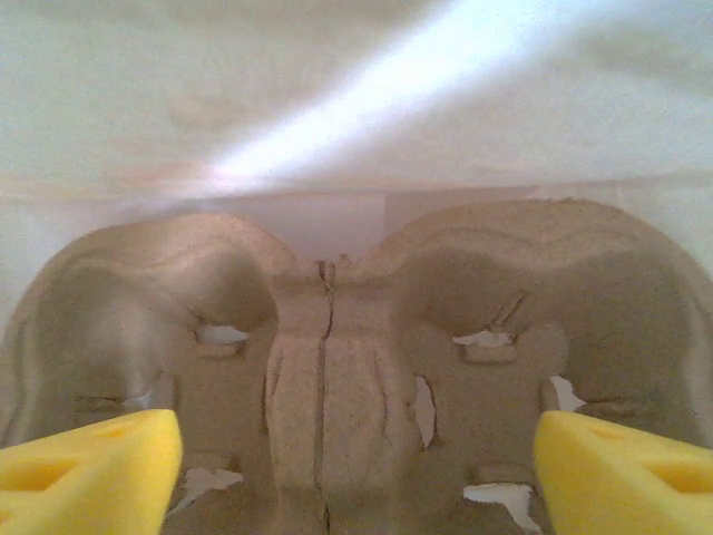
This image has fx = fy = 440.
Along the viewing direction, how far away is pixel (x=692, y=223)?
about 20.9 cm

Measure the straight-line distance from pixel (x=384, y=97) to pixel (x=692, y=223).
about 16.0 cm

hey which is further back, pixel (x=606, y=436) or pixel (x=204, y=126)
pixel (x=204, y=126)

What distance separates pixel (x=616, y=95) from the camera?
about 21.0 cm

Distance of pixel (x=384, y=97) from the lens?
about 20.9 cm

